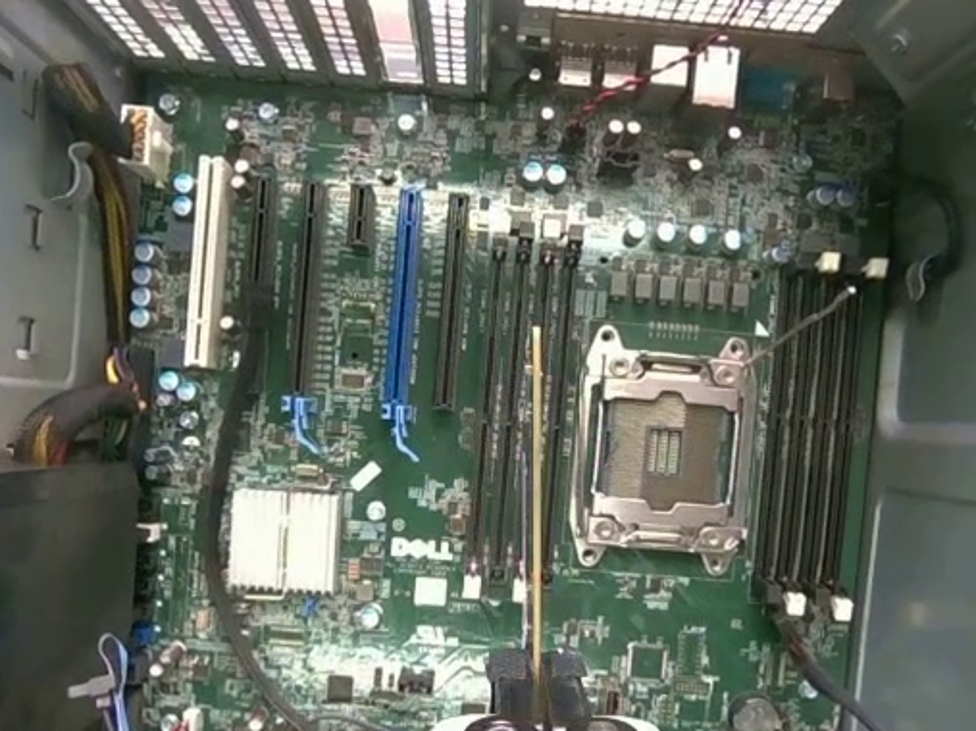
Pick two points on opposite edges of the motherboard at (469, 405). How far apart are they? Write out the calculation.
Actual span ≈ 30.5 cm
Opposite edges: (154, 398), (870, 415)
Span in pixels = √((870 - 154)² + (415 - 398)²) = 716 px
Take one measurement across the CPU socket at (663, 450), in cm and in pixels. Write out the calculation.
Actual span ≈ 8.3 cm
Opposite edges: (656, 548), (671, 354)
Span in pixels = √((671 - 656)² + (548 - 354)²) = 195 px
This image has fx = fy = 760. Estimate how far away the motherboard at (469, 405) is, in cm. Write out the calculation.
Distance from the camera = focal length · actual span / span in pixels = 760 · 30.5 / 716 = 32.4 cm
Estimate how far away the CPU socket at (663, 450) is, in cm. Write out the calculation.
Distance from the camera = focal length · actual span / span in pixels = 760 · 8.3 / 195 = 32.3 cm
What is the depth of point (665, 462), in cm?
32.6
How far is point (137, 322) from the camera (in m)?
0.31
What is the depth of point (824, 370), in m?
0.33
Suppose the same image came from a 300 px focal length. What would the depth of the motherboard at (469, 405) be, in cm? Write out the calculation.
Distance from the camera = focal length · actual span / span in pixels = 300 · 30.5 / 716 = 12.8 cm
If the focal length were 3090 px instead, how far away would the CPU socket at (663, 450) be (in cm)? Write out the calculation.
Distance from the camera = focal length · actual span / span in pixels = 3090 · 8.3 / 195 = 131.5 cm
